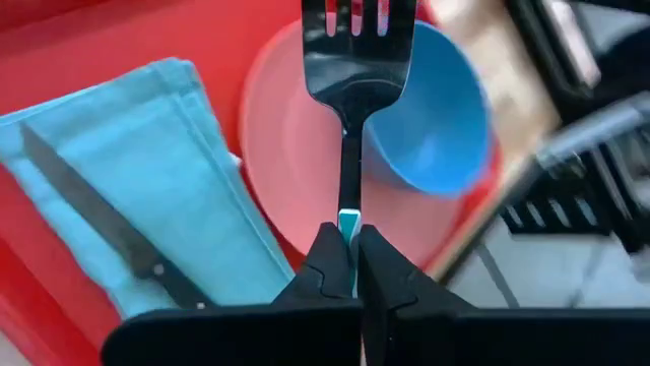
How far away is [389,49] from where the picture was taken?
103mm

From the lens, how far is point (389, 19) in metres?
0.102

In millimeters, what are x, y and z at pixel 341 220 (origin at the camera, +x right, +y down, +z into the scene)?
(4, 10, 101)

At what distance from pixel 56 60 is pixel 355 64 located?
0.246 meters

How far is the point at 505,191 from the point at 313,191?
0.908ft

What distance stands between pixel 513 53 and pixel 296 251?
451mm

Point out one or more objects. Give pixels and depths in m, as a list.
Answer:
- black fork (354, 70): 0.105 m
- teal napkin (152, 193): 0.249 m
- knife (102, 224): 0.230 m

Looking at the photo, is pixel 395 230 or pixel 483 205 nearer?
pixel 395 230

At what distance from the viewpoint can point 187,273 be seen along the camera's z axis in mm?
255

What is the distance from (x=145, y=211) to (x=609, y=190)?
59.7 cm

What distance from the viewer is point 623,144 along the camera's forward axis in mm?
477

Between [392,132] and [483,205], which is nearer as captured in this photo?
[392,132]

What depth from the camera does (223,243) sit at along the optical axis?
0.887ft

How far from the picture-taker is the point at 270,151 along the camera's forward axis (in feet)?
0.953

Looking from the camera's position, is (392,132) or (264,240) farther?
(392,132)

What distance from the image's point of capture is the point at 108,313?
0.230m

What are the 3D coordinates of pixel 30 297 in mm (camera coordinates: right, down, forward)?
(-191, 72, 209)

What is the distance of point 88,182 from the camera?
23.1cm
